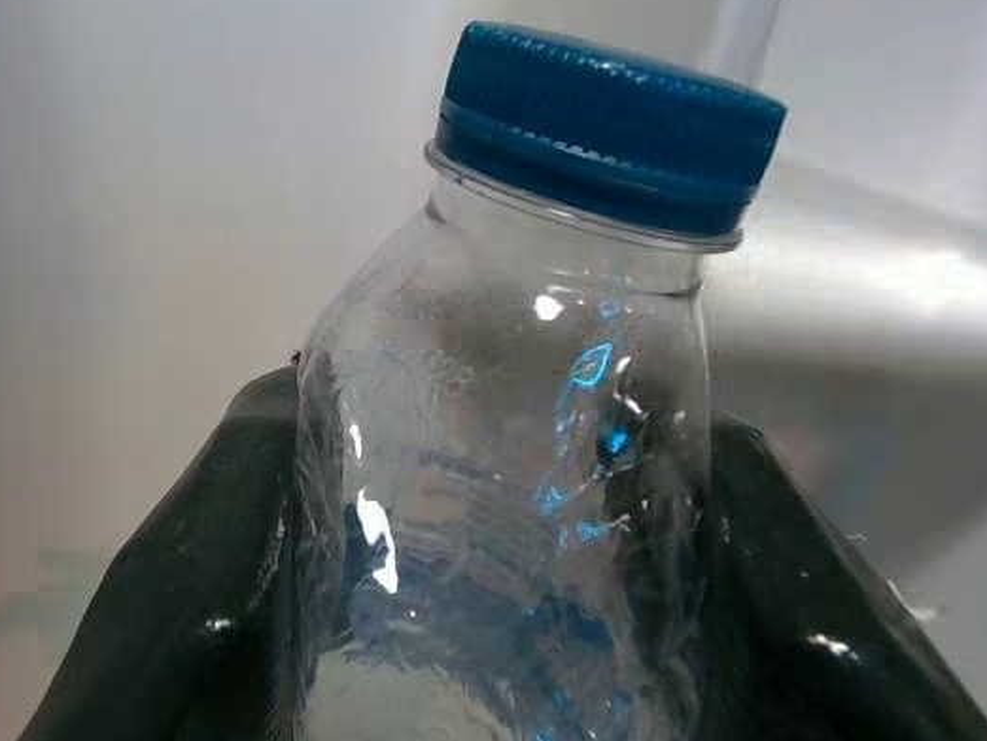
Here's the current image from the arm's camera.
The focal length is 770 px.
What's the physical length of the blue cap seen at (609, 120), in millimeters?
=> 29 mm
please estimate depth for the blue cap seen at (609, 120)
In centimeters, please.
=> 6.3 cm
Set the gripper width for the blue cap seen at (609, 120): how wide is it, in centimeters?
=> 1.4 cm
